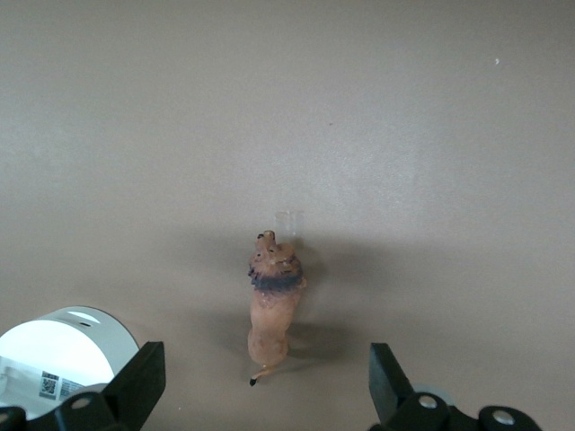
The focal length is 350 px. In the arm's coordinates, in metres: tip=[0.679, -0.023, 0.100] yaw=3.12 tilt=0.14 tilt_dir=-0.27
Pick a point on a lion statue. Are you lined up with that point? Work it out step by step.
Lion statue: pixel (271, 308)
Going straight down, the gripper lands at: (286, 312)
Offset right in the image ~ -0.009 m
Offset up in the image ~ 0.004 m
Image right, in the arm's axes = (cos(yaw), sin(yaw)) = (cos(3.12), sin(3.12)) = (-1.000, 0.022)
Image up, in the arm's axes = (-sin(yaw), cos(yaw)) = (-0.022, -1.000)
Move = offset right * image right + offset up * image up = -0.009 * (-1.000, 0.022) + 0.004 * (-0.022, -1.000) = (0.009, -0.004) m
Target = tip + move = (0.679, -0.023) + (0.009, -0.004) = (0.688, -0.027) m
Length of the move = sqrt(0.009**2 + (-0.004)**2) = 0.010 m
Lined up (within 0.02 m)? 0.010 < 0.02, so yes
